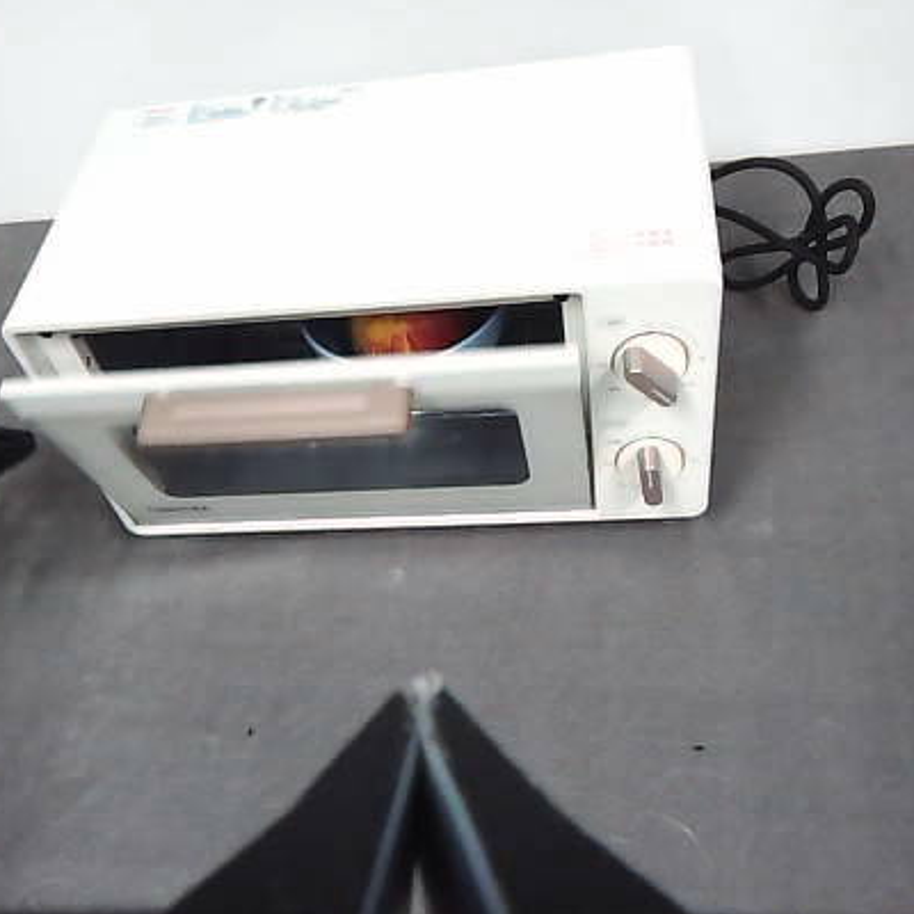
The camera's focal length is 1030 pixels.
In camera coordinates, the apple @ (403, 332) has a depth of 51.7 centimetres.
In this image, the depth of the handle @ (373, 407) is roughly 52.3 centimetres.
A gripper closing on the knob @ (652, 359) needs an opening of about 3.3 centimetres.
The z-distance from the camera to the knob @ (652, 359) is 50.1 centimetres.
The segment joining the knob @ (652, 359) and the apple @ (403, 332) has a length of 12.4 centimetres.
